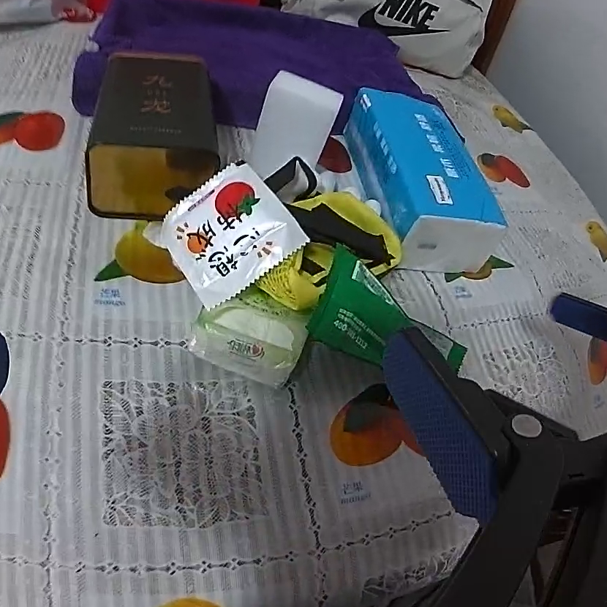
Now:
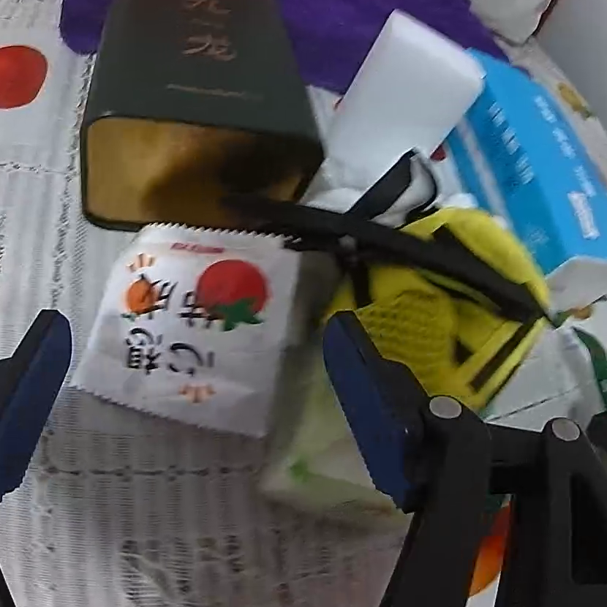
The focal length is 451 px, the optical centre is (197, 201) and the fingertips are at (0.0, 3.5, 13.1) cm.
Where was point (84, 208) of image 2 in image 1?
[89, 205]
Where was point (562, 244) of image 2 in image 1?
[415, 209]
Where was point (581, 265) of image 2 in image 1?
[434, 222]
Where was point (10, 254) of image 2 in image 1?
[45, 231]
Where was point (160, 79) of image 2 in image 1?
[127, 124]
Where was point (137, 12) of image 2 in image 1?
[116, 88]
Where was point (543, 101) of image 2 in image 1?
[424, 116]
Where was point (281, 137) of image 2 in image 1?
[197, 151]
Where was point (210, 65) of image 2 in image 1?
[156, 116]
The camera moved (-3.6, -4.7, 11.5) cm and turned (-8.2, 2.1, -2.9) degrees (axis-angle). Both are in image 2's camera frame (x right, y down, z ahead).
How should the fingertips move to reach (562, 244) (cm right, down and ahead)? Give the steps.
In image 1: (415, 209)
Lens distortion: too large to triangulate
Depth by eye ≈ 15.5 cm
Right of the camera ≈ 16.7 cm
Down from the camera ≈ 1.9 cm
From the fingertips = (right, down, depth) - fingertips = (16.7, 1.9, 15.5) - (0.0, 3.5, 13.1) = (16.7, -1.6, 2.4) cm
Would the fingertips close on that exact spot? no
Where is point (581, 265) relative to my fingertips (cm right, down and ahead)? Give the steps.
In image 1: (434, 222)
Lens distortion: too large to triangulate
Depth by eye ≈ 15.3 cm
Right of the camera ≈ 18.1 cm
Down from the camera ≈ 3.0 cm
From the fingertips = (right, down, depth) - fingertips = (18.1, 3.0, 15.3) - (0.0, 3.5, 13.1) = (18.1, -0.5, 2.2) cm
Would the fingertips close on that exact spot? no
